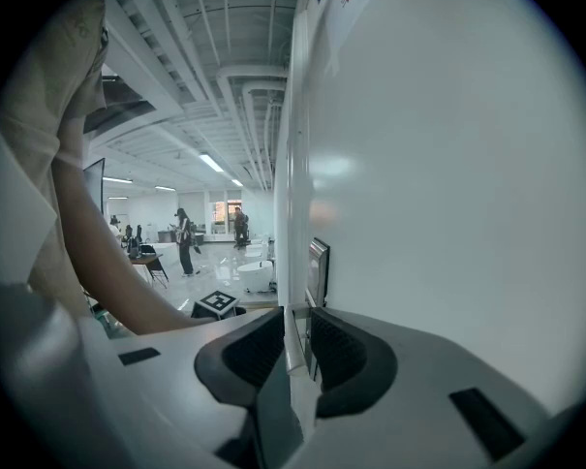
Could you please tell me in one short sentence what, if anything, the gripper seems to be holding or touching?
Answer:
The gripper's jaws seem to be around or right by a thin, metallic-looking upright piece at the edge of the white panel.
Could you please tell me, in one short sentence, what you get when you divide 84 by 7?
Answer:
Dividing 84 by 7 gives 12.
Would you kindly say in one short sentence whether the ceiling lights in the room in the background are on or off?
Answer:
The ceiling lights are on.
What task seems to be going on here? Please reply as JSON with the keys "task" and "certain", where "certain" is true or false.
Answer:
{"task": "possibly gripping a handle or edge to open or close a white door or panel", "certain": false}
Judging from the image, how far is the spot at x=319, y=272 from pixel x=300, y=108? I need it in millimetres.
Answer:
393
